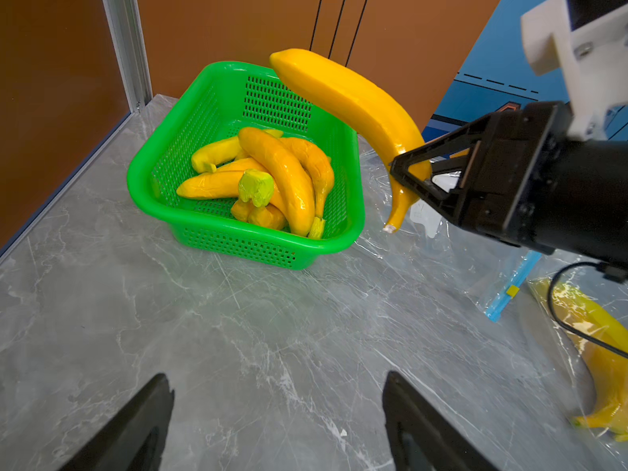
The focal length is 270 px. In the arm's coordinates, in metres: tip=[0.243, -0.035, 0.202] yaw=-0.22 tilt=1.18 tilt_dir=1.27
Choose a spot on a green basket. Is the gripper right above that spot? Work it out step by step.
Green basket: pixel (243, 249)
Spot straight below the gripper: (238, 441)
Gap right in the image ≈ -0.013 m
Gap up in the image ≈ 0.172 m
Image right, in the arm's axes = (cos(yaw), sin(yaw)) = (cos(-0.22), sin(-0.22)) = (0.976, -0.218)
Image up, in the arm's axes = (-sin(yaw), cos(yaw)) = (0.218, 0.976)
Move = gap right × image right + gap up × image up = -0.013 × (0.976, -0.218) + 0.172 × (0.218, 0.976) = (0.025, 0.171) m
New position = tip + move = (0.243, -0.035) + (0.025, 0.171) = (0.268, 0.136) m
Length of the move = √(0.025² + 0.171²) = 0.173 m
Lined up (within 0.02 m)? 0.173 ≥ 0.02, so no
